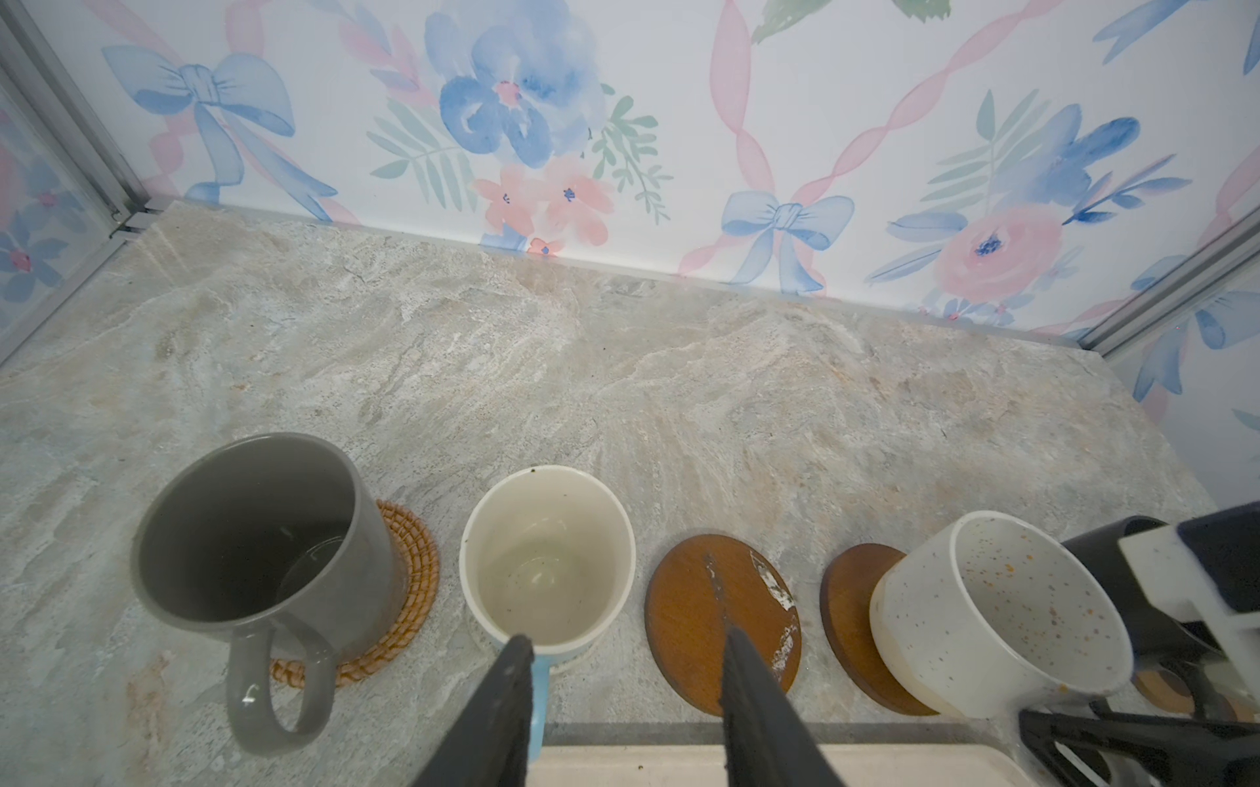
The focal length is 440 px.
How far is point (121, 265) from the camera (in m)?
0.39
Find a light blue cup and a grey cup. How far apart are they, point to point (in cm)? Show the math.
Light blue cup: pixel (546, 558), depth ≈ 30.2 cm
Grey cup: pixel (253, 539), depth ≈ 23.4 cm
Gap in the image plane ≈ 14.8 cm
Depth gap = 30.2 - 23.4 = 6.8 cm
Distance = √(gap in the image plane² + depth gap²) = √(14.8² + 6.8²) = 16.3 cm
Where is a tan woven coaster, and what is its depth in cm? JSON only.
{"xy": [417, 586], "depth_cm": 28.9}
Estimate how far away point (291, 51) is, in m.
0.38
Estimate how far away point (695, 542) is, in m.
0.33
